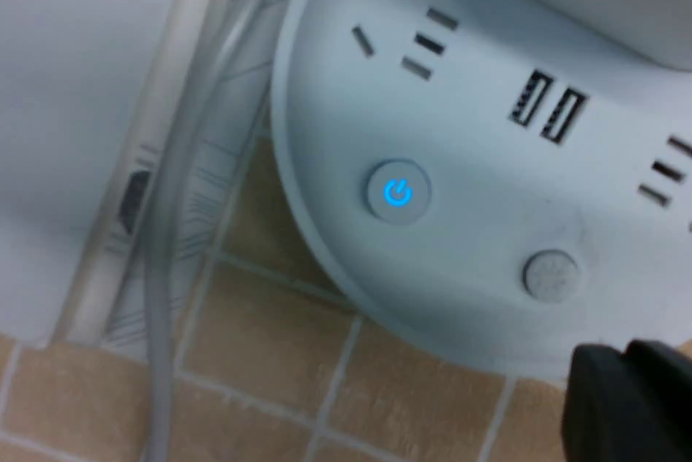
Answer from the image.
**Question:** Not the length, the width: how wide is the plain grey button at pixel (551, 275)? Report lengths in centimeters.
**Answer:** 1.4 cm

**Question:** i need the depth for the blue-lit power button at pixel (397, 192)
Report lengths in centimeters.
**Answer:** 15.8 cm

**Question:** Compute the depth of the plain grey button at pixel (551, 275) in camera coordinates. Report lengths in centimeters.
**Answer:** 15.8 cm

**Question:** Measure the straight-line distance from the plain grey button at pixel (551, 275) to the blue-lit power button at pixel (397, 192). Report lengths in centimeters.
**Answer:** 4.2 cm

